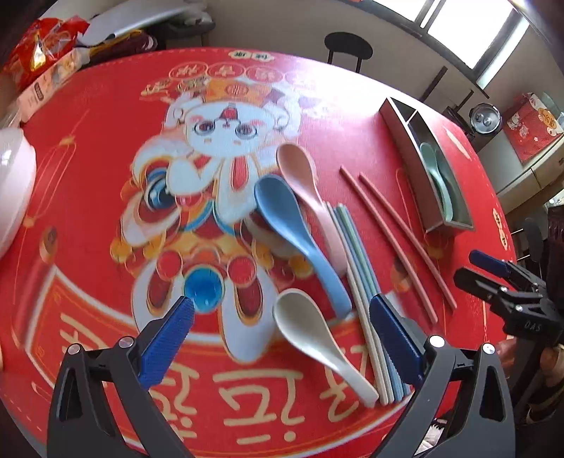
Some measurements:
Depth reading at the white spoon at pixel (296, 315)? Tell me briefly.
The white spoon at pixel (296, 315) sits 16.1 centimetres from the camera.
